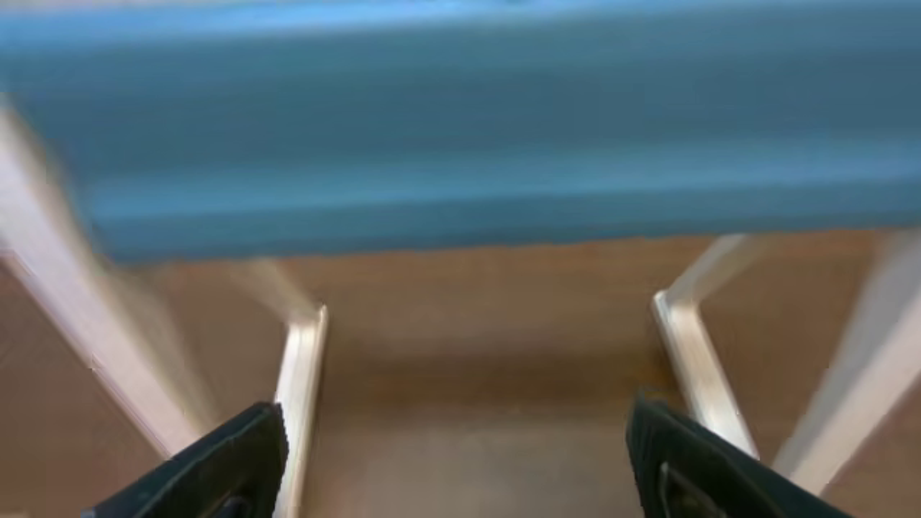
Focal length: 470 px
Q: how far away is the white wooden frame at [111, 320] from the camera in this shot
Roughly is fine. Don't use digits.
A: One hundred sixty-six millimetres.
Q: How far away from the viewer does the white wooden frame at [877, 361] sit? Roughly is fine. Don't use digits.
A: One hundred seventy-five millimetres.
